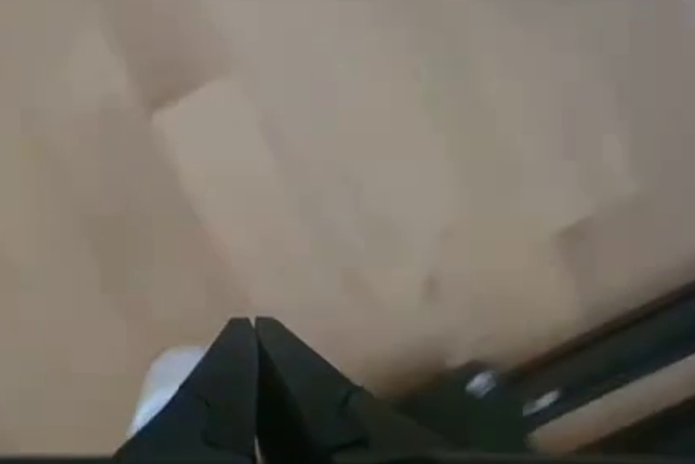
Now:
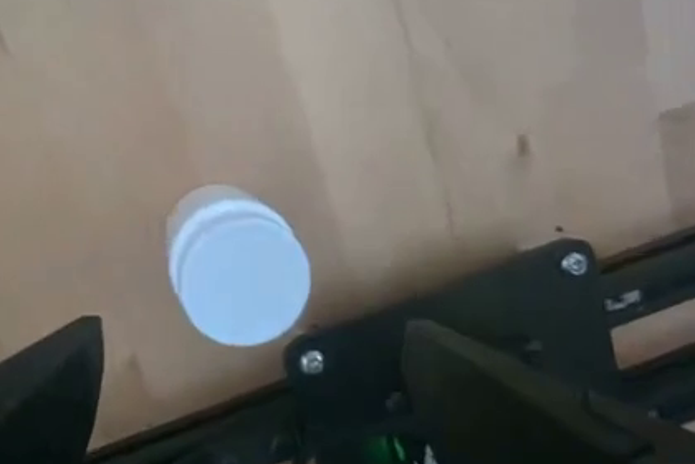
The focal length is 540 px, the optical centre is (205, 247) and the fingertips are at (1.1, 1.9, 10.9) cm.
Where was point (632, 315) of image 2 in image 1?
[551, 416]
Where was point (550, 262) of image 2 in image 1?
[459, 387]
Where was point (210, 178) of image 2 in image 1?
[168, 343]
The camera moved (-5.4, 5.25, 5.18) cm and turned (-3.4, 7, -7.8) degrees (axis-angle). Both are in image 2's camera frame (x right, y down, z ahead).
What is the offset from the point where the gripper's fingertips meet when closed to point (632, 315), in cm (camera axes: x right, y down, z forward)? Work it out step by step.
Same point in image 1: (551, 416)
Lens distortion: small
Corrected for the turn = (551, 416) rotated by (3.4, -7, 7.8) degrees = (438, 409)
Parallax in x = 438 − 632 = -194 px
Pixels from centre = 438 − 205 = 233 px
Depth = (focal length × move right − pixels from centre × move ahead) / parallax = (540 × (-5.4) − 233 × 5.18) / (-194) = (-2916 − 1206.94) / (-194) = -4122.94 / (-194) = 21.3 cm
Right of the camera ≈ 17.1 cm
Down from the camera ≈ 2.7 cm
Offset = (right, down, depth) − fingertips = (17.1, 2.7, 21.3) − (1.1, 1.9, 10.9) = (16.0, 0.8, 10.4) cm
Is that point where the fingertips would close? no
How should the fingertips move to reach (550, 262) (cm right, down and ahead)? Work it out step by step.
Same point in image 1: (459, 387)
Lens distortion: small
Corrected for the turn = (459, 387) rotated by (3.4, -7, 7.8) degrees = (362, 375)
Parallax in x = 362 − 550 = -188 px
Pixels from centre = 362 − 205 = 157 px
Depth = (focal length × move right − pixels from centre × move ahead) / parallax = (540 × (-5.4) − 157 × 5.18) / (-188) = (-2916 − 813.26) / (-188) = -3729.26 / (-188) = 19.8 cm
Right of the camera ≈ 12.8 cm
Down from the camera ≈ 0.6 cm
Offset = (right, down, depth) − fingertips = (12.8, 0.6, 19.8) − (1.1, 1.9, 10.9) = (11.7, -1.3, 8.9) cm
Is that point where the fingertips would close? no
